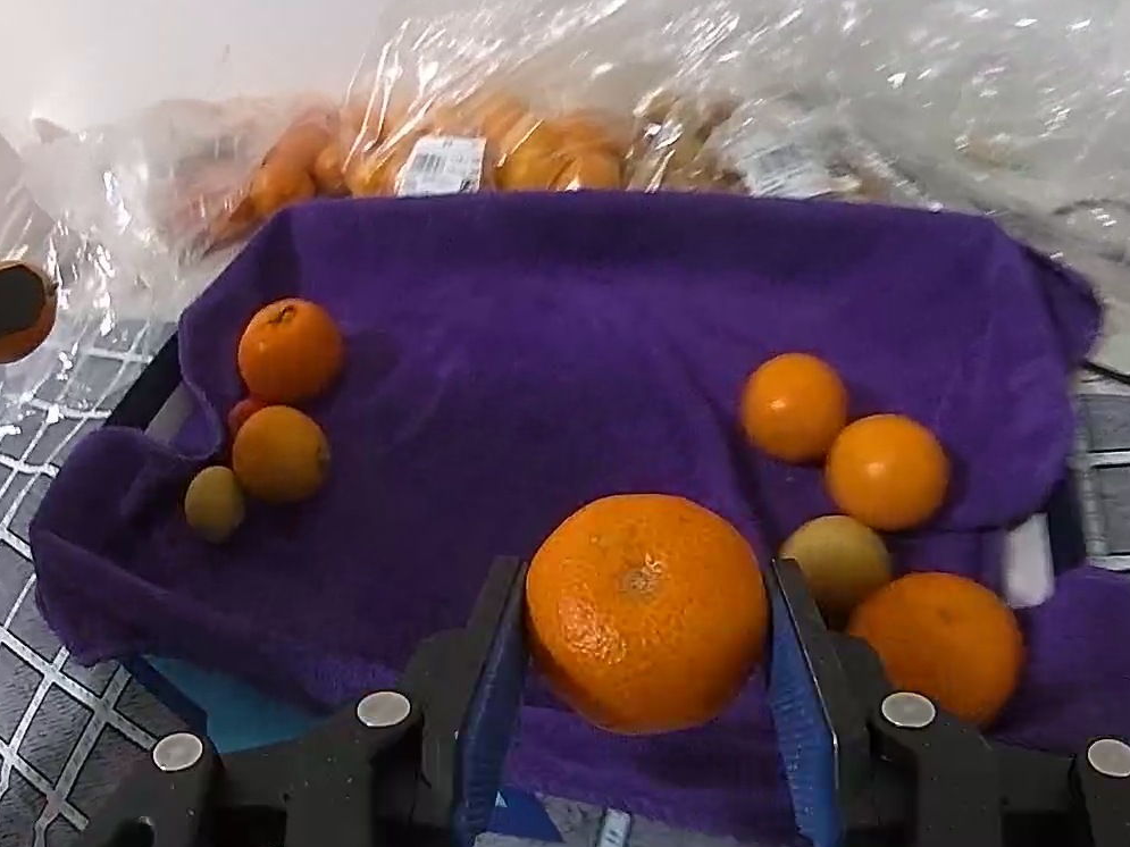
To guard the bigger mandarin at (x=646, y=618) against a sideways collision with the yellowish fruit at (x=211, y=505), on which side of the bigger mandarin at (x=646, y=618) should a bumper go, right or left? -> left
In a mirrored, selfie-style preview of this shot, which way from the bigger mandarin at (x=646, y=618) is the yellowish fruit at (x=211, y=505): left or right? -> right
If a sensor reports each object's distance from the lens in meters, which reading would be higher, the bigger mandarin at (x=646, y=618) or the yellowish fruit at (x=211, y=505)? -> the yellowish fruit
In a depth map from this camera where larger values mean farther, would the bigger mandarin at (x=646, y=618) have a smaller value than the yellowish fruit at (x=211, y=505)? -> yes
